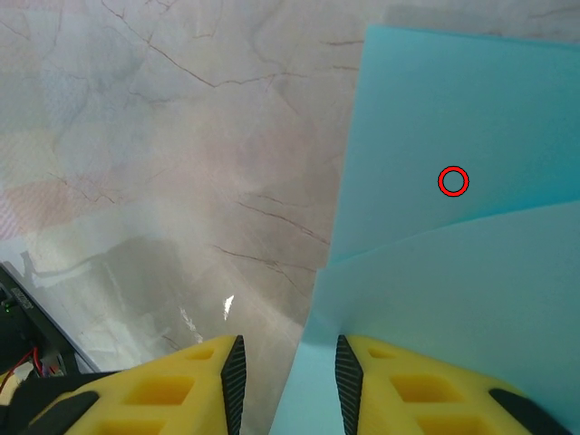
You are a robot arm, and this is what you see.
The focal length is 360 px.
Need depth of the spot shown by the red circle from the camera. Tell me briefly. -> Looks like 6.1 centimeters.
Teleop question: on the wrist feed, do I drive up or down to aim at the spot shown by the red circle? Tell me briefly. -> Up, in the camera frame.
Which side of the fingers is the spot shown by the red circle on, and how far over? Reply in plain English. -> For the spot shown by the red circle: 2.7 centimeters to the right.
